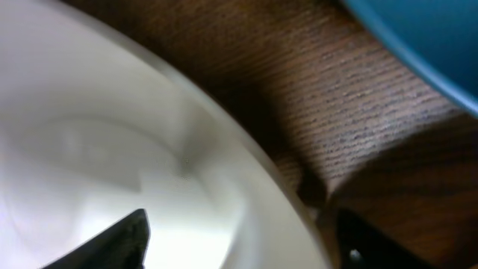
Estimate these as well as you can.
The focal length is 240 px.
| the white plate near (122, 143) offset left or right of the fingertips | Left by 48 millimeters. |
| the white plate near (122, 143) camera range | 102 millimeters. |
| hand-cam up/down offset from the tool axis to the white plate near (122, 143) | Up by 25 millimeters. |
